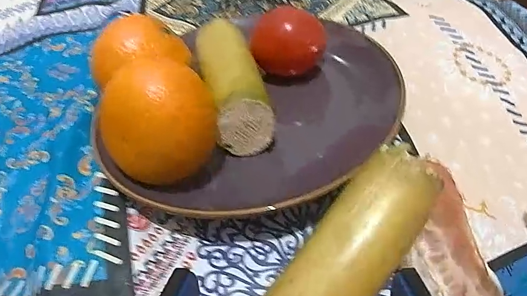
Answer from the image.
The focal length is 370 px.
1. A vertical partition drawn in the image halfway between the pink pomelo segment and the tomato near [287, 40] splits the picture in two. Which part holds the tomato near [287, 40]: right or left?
left
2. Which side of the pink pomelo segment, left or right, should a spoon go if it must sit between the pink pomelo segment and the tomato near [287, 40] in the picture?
left
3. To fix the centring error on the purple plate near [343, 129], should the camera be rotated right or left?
right
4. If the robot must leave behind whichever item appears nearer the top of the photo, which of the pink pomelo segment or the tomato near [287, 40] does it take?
the pink pomelo segment
